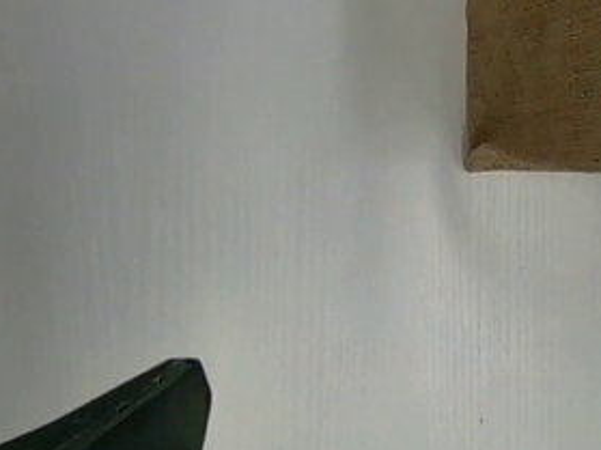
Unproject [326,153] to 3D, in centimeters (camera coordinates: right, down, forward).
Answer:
(1.2, -3.1, 37.3)

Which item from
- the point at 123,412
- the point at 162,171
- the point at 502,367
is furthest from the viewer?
the point at 502,367

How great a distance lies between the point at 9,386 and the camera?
359 millimetres

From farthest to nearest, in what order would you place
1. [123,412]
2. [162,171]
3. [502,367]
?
[502,367], [162,171], [123,412]

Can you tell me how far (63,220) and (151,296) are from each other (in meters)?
0.046

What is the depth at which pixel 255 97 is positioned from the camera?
1.199 feet

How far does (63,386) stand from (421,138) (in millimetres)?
185

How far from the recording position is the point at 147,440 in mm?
125

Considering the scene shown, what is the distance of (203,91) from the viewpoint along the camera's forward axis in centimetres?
36.2

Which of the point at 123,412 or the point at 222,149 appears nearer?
the point at 123,412

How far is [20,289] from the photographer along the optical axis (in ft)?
1.171

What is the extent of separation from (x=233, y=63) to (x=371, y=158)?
0.232 ft

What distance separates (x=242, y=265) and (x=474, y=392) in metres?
0.126

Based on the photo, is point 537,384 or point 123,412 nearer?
point 123,412

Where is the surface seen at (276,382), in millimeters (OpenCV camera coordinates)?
(-10, 70, 377)

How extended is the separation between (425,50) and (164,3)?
112 mm

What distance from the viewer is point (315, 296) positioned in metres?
0.377

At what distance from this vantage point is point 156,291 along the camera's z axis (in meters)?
0.365

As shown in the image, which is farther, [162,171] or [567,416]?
[567,416]

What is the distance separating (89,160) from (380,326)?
0.466ft

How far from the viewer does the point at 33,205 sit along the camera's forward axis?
1.165 ft

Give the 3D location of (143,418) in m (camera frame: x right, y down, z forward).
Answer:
(-0.022, 0.028, 0.124)

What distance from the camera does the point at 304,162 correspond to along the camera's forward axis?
371mm
